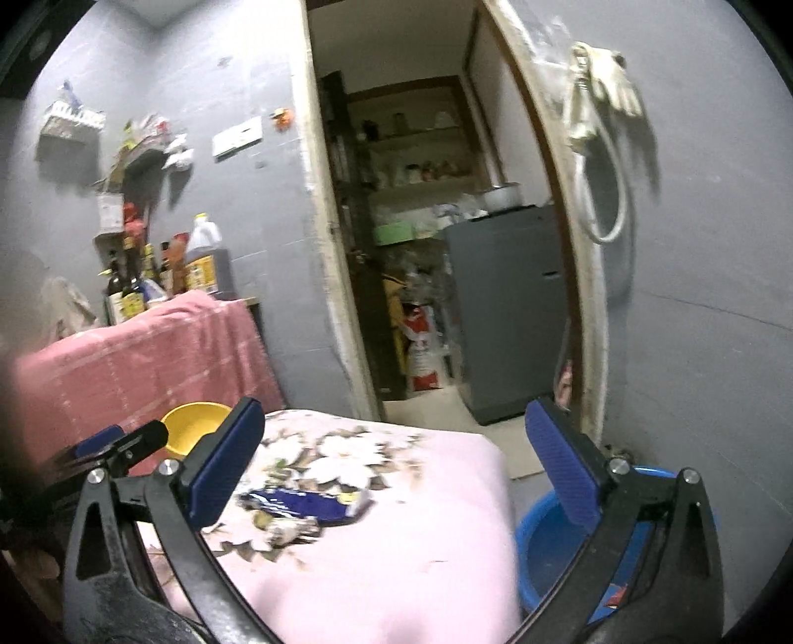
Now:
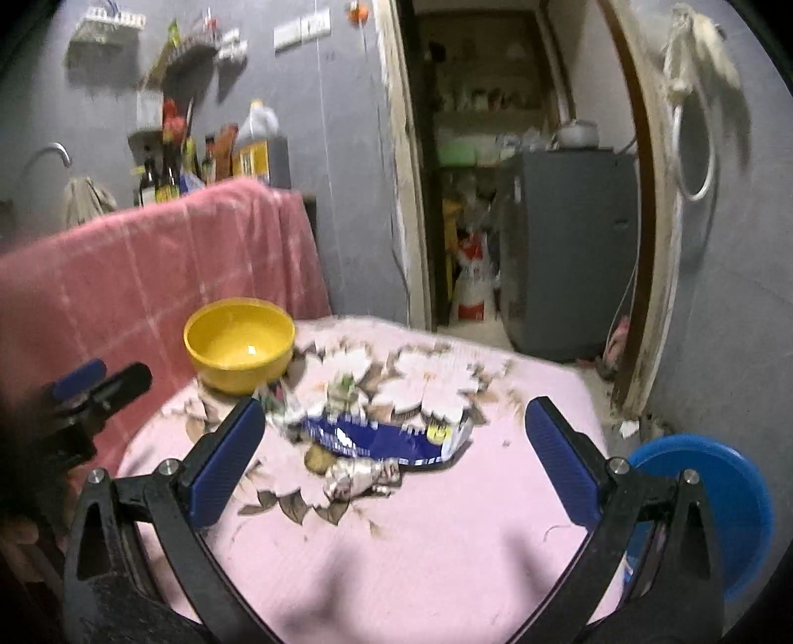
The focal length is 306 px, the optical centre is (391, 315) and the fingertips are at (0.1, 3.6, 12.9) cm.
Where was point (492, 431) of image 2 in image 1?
[392, 492]
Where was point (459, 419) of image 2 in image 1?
[366, 486]
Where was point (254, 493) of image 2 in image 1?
[218, 543]
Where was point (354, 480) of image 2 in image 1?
[285, 532]
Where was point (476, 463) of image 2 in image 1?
[378, 517]
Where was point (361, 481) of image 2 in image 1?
[290, 533]
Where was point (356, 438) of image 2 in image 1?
[288, 504]
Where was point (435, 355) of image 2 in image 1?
[352, 438]
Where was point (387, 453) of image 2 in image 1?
[310, 513]
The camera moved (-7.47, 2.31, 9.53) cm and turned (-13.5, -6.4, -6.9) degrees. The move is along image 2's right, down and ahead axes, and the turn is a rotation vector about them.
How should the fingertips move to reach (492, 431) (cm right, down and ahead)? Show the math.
Same point in image 1: (392, 492)
Lens distortion: too large to triangulate
Depth ≈ 25.2 cm
Right of the camera ≈ 9.2 cm
Down from the camera ≈ 10.6 cm
From the fingertips = (right, down, depth) - fingertips = (9.2, 10.6, 25.2) - (0.1, 3.6, 12.9) = (9.1, 7.0, 12.3) cm
Between the fingers? no
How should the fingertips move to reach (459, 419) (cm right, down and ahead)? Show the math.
Same point in image 1: (366, 486)
Lens distortion: too large to triangulate
Depth ≈ 27.2 cm
Right of the camera ≈ 6.5 cm
Down from the camera ≈ 9.9 cm
From the fingertips = (right, down, depth) - fingertips = (6.5, 9.9, 27.2) - (0.1, 3.6, 12.9) = (6.4, 6.3, 14.3) cm
Between the fingers? no
